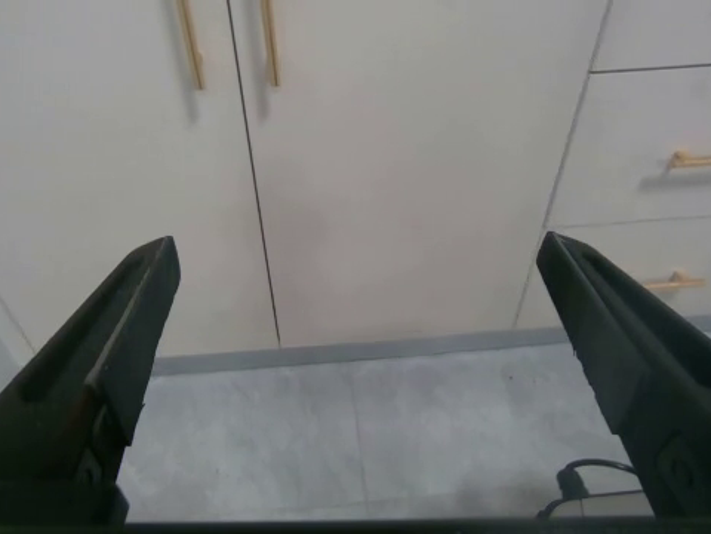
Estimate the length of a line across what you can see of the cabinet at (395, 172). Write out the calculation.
Physical size ≈ 40.4 cm
Opposite edges: (256, 172), (556, 172)
Apparent size = 556 − 256 = 300 px
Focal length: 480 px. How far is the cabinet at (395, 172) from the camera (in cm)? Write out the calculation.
Distance = focal length × physical size / apparent size = 480 × 40.4 / 300 = 64.6 cm
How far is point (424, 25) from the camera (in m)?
0.515
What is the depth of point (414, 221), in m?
0.688
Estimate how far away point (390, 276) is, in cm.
75.5
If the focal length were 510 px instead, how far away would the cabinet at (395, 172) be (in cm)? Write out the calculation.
Distance = focal length × physical size / apparent size = 510 × 40.4 / 300 = 68.7 cm
